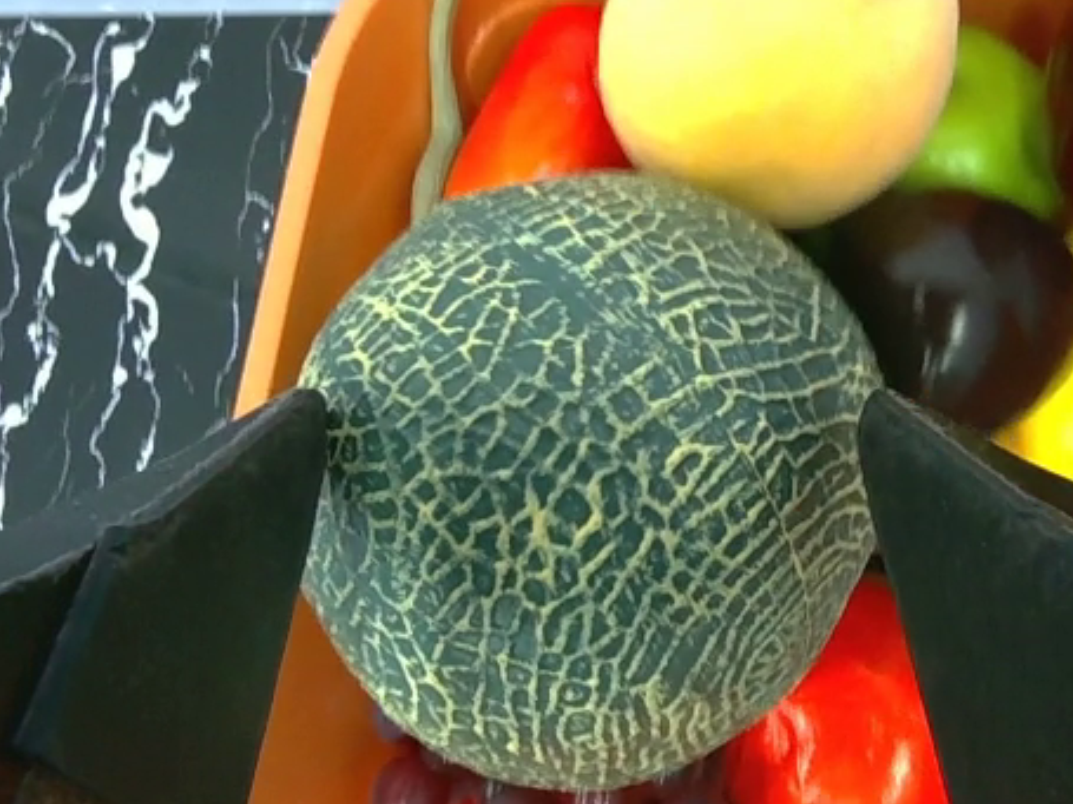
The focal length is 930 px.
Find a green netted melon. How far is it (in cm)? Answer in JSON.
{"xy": [590, 545], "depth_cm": 13.3}
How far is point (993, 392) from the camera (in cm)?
19.2
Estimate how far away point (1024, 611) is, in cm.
9.3
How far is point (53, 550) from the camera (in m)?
0.08
